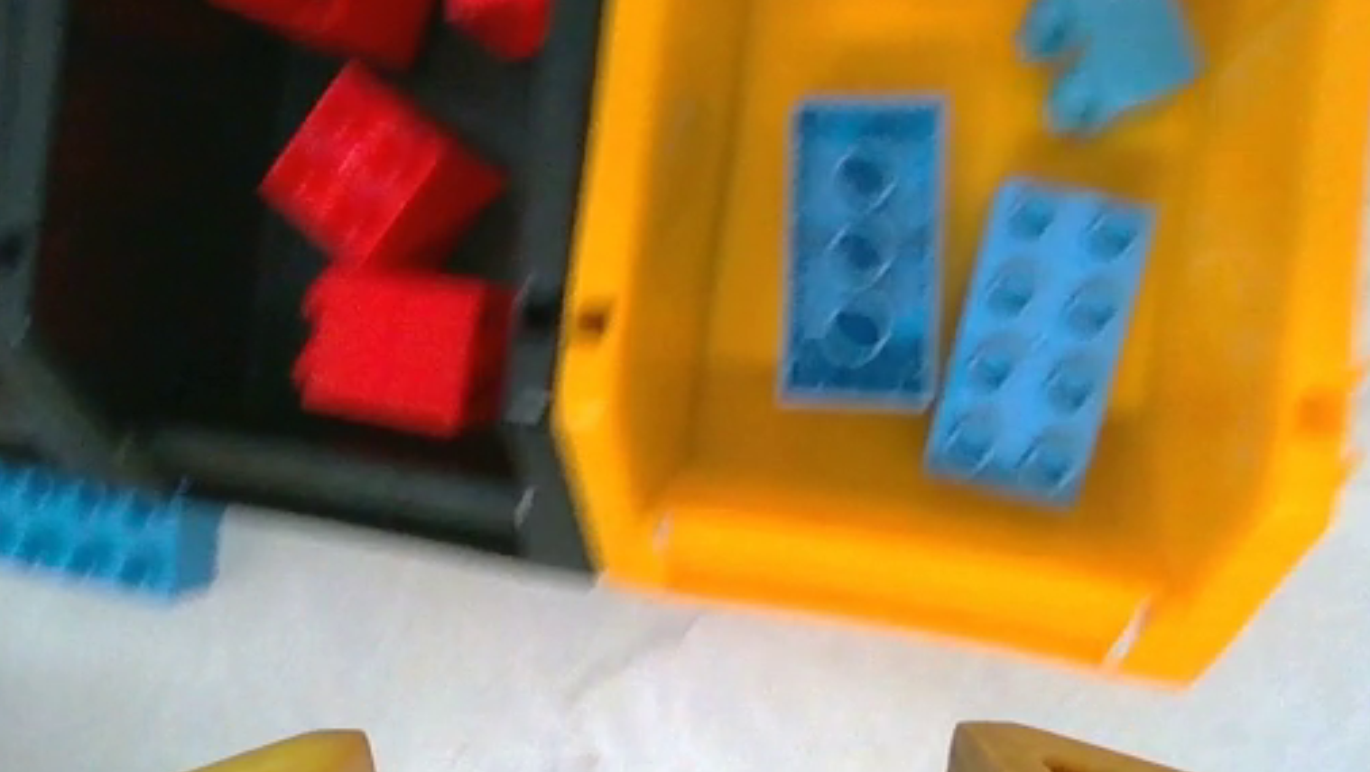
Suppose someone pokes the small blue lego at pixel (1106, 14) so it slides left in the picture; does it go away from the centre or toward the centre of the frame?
toward the centre
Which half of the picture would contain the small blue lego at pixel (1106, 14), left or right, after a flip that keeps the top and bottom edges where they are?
left
